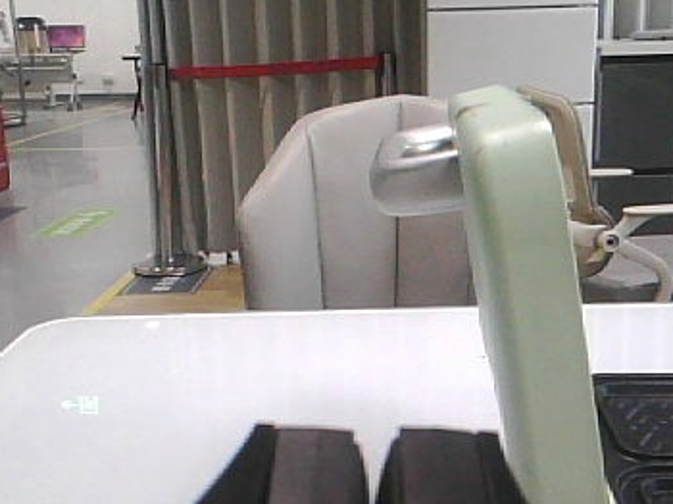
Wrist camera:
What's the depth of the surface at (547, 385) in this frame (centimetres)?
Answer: 33 cm
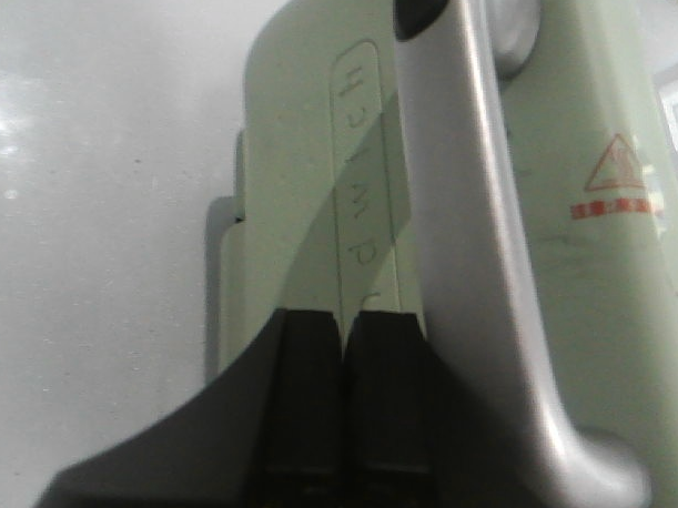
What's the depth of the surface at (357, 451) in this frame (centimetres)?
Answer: 8 cm
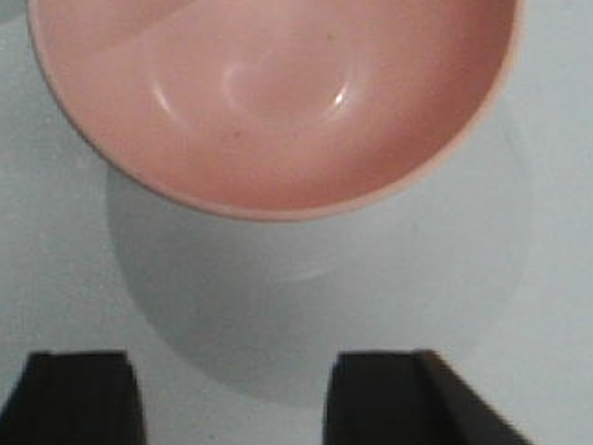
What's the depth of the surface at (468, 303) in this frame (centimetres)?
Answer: 29 cm
